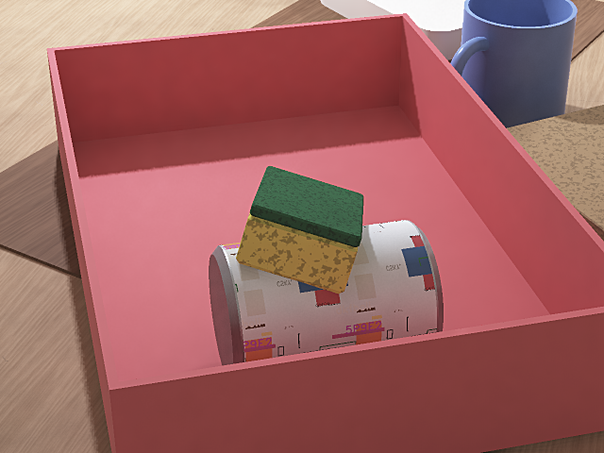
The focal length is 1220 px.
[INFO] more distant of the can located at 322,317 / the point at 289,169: the point at 289,169
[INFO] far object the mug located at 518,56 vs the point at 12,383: the mug located at 518,56
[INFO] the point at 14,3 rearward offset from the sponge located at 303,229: 52.7 cm
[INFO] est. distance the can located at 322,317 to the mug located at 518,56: 33.1 cm
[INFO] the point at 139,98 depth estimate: 87.3 cm
